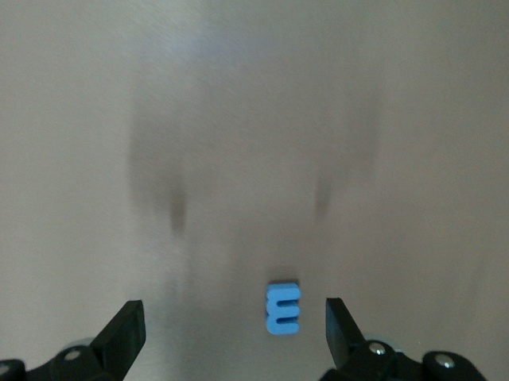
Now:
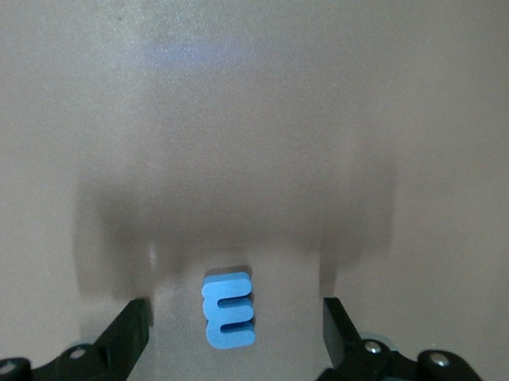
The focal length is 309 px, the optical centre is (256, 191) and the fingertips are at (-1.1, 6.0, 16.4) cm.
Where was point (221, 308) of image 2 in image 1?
[279, 307]
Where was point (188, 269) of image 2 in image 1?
[251, 276]
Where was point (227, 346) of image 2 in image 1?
[279, 333]
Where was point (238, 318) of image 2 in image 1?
[288, 314]
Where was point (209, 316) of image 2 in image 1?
[270, 311]
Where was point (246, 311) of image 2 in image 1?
[295, 310]
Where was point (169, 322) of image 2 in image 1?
[238, 312]
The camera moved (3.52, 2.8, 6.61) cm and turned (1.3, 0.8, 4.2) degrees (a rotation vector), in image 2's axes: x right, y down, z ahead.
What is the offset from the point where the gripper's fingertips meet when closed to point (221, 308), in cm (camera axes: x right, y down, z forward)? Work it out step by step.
Match in image 1: (279, 307)
Lens distortion: small
Without the rotation = (279, 307) rotated by (-1.3, -0.8, -4.2) degrees = (284, 313)
Shift in x = 284 - 221 = 63 px
Pixels from centre = 284 - 256 = 28 px
Depth = (focal length × move right - pixels from centre × move ahead) / shift = (309 × 3.52 - 28 × 6.61) / 63 = (1087.68 - 185.08) / 63 = 902.6 / 63 = 14.3 cm
Right of the camera = (x - centre x) × depth / focal length = (221 - 256) × 14.3 / 309 = -1.6 cm
Down from the camera = (y - centre y) × depth / focal length = (308 - 191) × 14.3 / 309 = 5.4 cm
Offset = (right, down, depth) - fingertips = (-1.6, 5.4, 14.3) - (-1.1, 6.0, 16.4) = (-0.5, -0.6, -2.1) cm
Would closing now pinch that exact spot? yes
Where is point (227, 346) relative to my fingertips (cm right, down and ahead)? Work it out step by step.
Match in image 1: (279, 333)
Lens distortion: small
Without the rotation = (279, 333) rotated by (-1.3, -0.8, -4.2) degrees = (286, 339)
Shift in x = 286 - 227 = 59 px
Pixels from centre = 286 - 256 = 30 px
Depth = (focal length × move right - pixels from centre × move ahead) / shift = (309 × 3.52 - 30 × 6.61) / 59 = (1087.68 - 198.3) / 59 = 889.38 / 59 = 15.1 cm
Right of the camera = (x - centre x) × depth / focal length = (227 - 256) × 15.1 / 309 = -1.4 cm
Down from the camera = (y - centre y) × depth / focal length = (346 - 191) × 15.1 / 309 = 7.6 cm
Offset = (right, down, depth) - fingertips = (-1.4, 7.6, 15.1) - (-1.1, 6.0, 16.4) = (-0.3, 1.6, -1.3) cm
Would closing now pinch that exact spot? maybe
